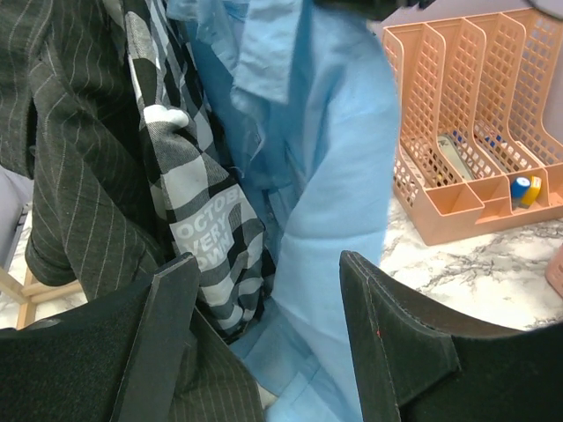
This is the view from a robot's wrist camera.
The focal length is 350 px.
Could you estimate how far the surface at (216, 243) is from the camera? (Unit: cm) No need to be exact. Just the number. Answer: 32
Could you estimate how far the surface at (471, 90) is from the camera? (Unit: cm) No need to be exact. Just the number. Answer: 68
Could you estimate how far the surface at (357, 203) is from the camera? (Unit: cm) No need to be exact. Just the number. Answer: 29
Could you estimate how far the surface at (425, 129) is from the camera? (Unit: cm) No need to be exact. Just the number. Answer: 73
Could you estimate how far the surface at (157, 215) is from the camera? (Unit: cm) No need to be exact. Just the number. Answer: 29
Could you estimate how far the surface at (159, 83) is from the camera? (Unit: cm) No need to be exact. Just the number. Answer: 25
